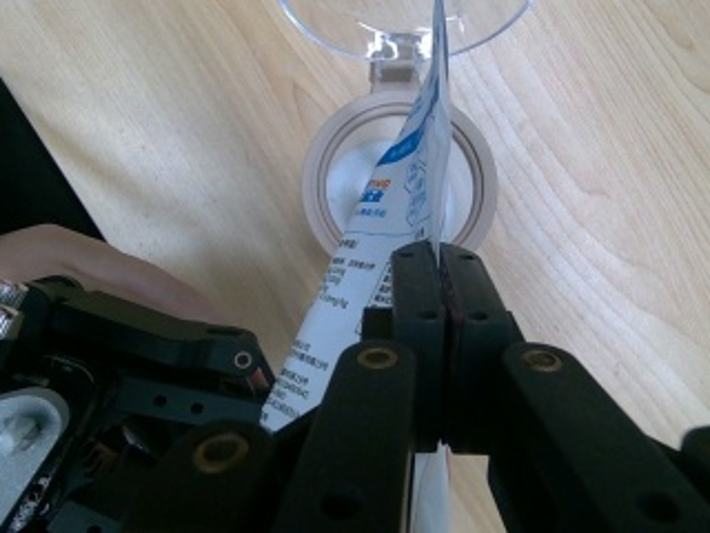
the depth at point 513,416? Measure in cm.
about 6.8 cm
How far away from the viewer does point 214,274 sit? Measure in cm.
about 28.6 cm
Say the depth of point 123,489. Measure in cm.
about 14.9 cm
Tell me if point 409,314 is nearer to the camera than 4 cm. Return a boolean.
false
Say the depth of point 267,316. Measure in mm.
about 286 mm
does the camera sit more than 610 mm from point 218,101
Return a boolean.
false
